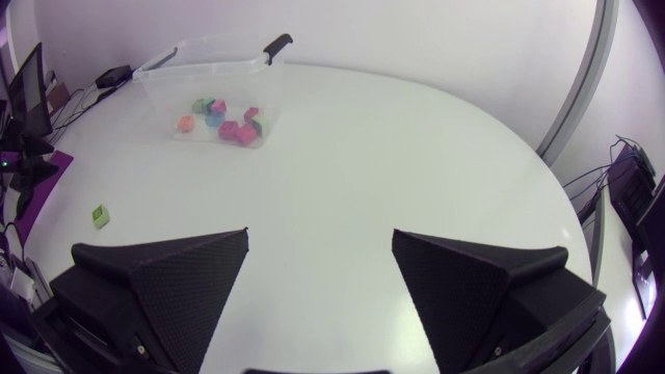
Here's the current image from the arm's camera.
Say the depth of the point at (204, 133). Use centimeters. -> 42.2 cm
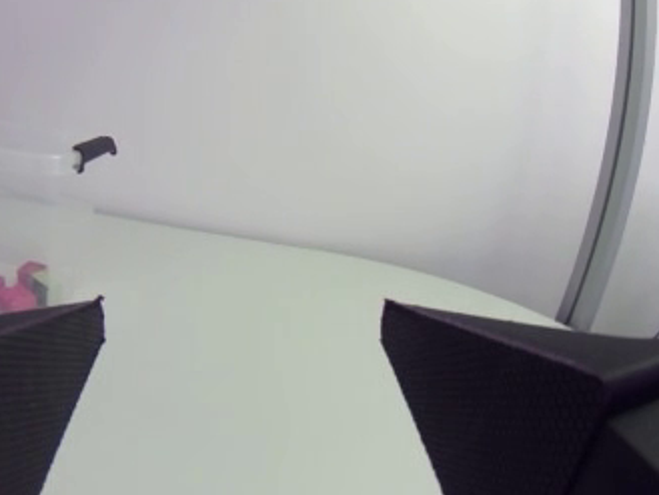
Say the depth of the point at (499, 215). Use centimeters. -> 87.6 cm
